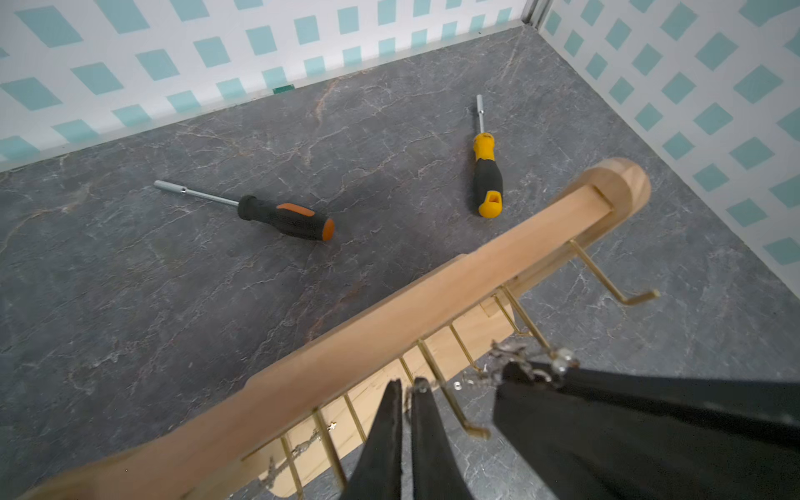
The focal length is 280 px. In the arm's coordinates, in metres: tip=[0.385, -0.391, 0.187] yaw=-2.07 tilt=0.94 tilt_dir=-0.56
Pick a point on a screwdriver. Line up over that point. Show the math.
Screwdriver: pixel (290, 217)
Spot straight below the gripper: (388, 396)
Offset right in the picture ~ -0.100 m
Offset up in the picture ~ 0.147 m
Picture right, in the arm's axes = (cos(yaw), sin(yaw)) = (cos(-2.07), sin(-2.07)) = (-0.479, -0.878)
Picture up, in the arm's axes = (-sin(yaw), cos(yaw)) = (0.878, -0.479)
Move = offset right * picture right + offset up * picture up = -0.100 * (-0.479, -0.878) + 0.147 * (0.878, -0.479) = (0.177, 0.017) m
Target = tip + move = (0.385, -0.391) + (0.177, 0.017) = (0.562, -0.374) m
Distance to move = sqrt(0.177**2 + 0.017**2) = 0.178 m
Lined up before the move (within 0.02 m)? 0.178 >= 0.02, so no
